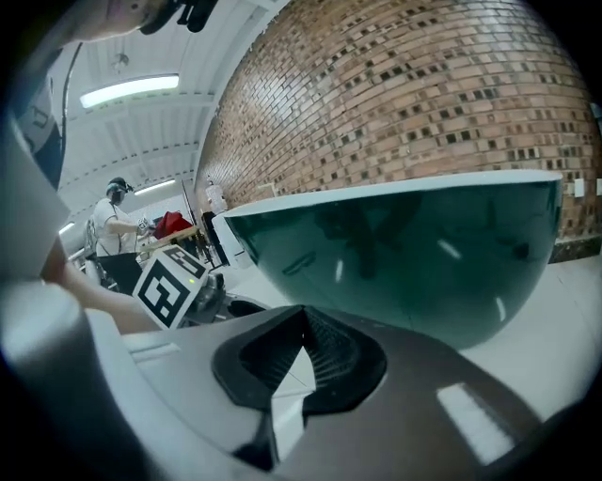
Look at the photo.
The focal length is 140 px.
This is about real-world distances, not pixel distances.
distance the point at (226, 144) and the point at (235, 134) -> 0.33 m
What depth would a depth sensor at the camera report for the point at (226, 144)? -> 1.61 m
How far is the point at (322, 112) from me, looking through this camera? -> 0.73 m
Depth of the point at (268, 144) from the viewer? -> 1.13 m
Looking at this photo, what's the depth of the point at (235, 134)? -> 1.39 m
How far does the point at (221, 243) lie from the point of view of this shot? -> 1.99 m
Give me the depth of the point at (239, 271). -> 1.84 m
